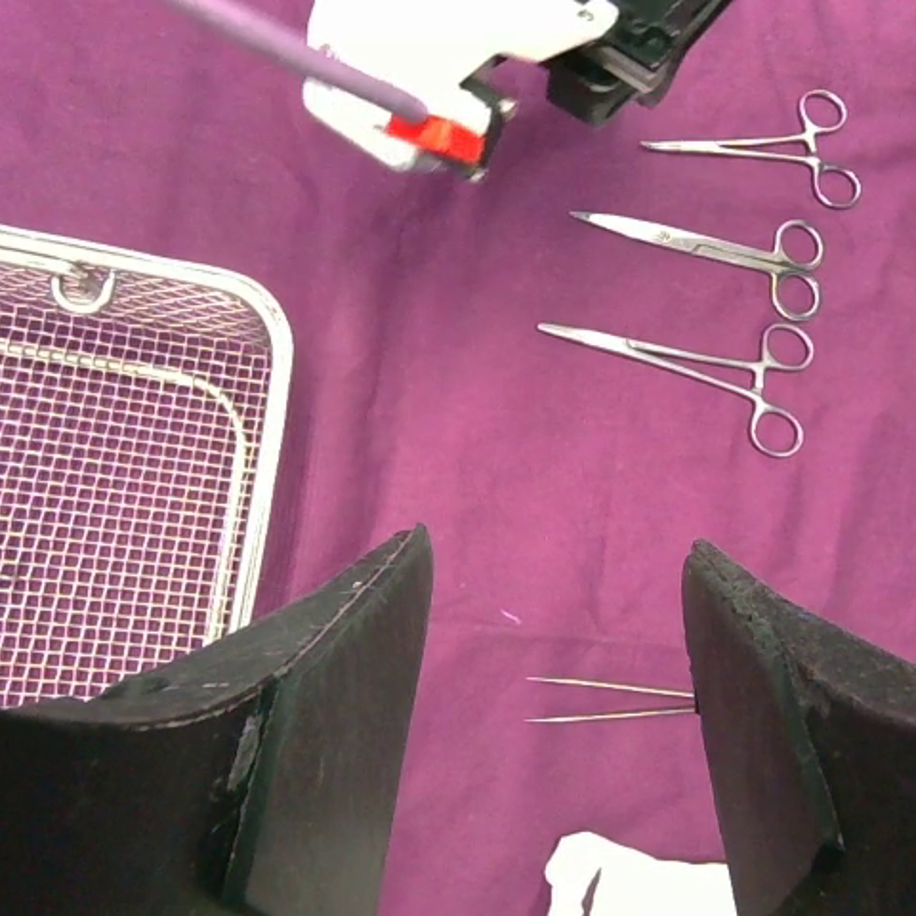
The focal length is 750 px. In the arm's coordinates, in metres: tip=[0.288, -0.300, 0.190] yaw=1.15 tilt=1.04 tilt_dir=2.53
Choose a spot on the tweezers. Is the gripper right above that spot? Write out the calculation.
Tweezers: pixel (565, 682)
Going straight down, the gripper lands at: (432, 564)
Error right in the picture ≈ 0.058 m
Error up in the picture ≈ -0.050 m
Picture right, in the arm's axes = (cos(yaw), sin(yaw)) = (cos(1.15), sin(1.15)) = (0.408, 0.913)
Picture up, in the arm's axes = (-sin(yaw), cos(yaw)) = (-0.913, 0.408)
Move = error right × picture right + error up × picture up = 0.058 × (0.408, 0.913) + (-0.050) × (-0.913, 0.408) = (0.069, 0.033) m
Goal = tip + move = (0.288, -0.300) + (0.069, 0.033) = (0.357, -0.267) m
Length of the move = √(0.069² + 0.033²) = 0.076 m
Lined up (within 0.02 m)? 0.076 ≥ 0.02, so no
